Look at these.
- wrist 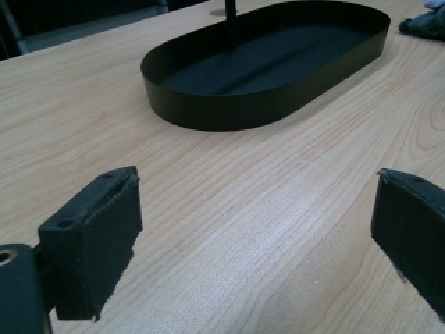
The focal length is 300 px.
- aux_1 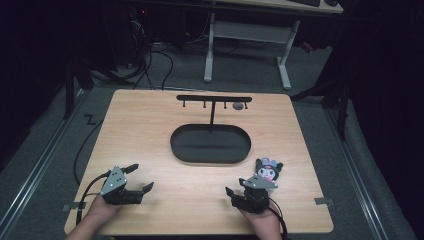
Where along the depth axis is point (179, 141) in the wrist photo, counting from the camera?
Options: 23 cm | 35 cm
23 cm
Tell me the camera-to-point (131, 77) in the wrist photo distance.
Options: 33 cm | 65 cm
33 cm
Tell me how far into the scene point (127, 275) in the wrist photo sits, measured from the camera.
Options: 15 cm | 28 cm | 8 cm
15 cm
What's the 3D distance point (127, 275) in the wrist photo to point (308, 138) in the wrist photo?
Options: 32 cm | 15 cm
15 cm
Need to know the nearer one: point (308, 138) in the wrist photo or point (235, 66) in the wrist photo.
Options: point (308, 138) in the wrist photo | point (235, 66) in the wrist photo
point (308, 138) in the wrist photo
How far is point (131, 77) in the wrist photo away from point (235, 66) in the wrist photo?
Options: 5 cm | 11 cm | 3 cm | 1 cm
11 cm
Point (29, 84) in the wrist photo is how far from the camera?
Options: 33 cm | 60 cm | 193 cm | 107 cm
33 cm
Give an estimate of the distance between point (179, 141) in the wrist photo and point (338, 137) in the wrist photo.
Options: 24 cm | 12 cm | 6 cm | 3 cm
12 cm
